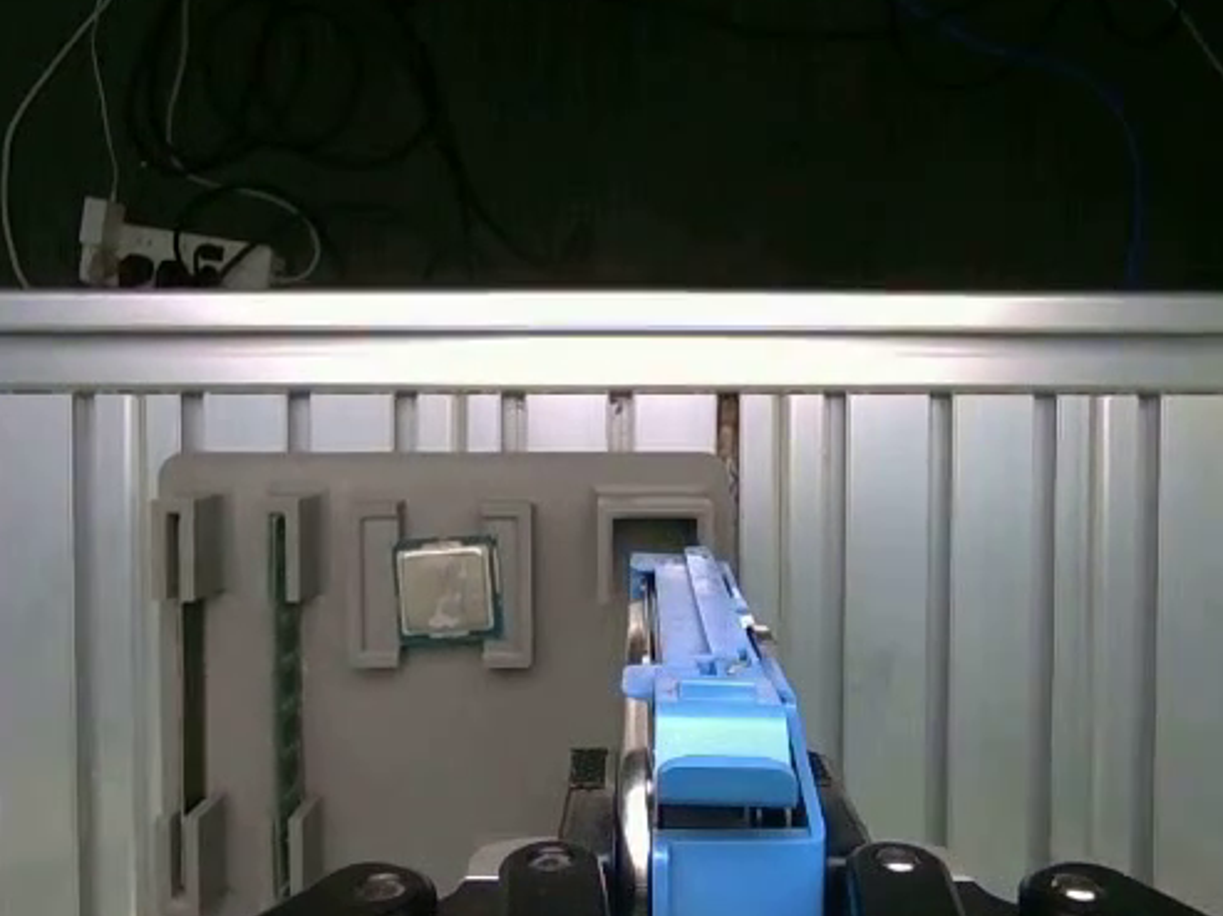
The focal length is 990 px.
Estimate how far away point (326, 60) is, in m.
1.182
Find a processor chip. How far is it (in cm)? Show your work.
Location: (447, 592)
Opposite edges: (444, 539), (451, 641)
Apparent size = √((451 - 444)² + (641 - 539)²) = 102 px
True size ≈ 3.6 cm
Distance = focal length · true size / apparent size = 990 · 3.6 / 102 = 34.9 cm
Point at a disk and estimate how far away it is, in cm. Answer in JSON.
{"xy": [713, 760], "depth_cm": 12.2}
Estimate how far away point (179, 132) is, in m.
1.184
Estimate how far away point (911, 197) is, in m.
1.197
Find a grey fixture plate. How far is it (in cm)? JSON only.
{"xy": [251, 798], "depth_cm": 35.5}
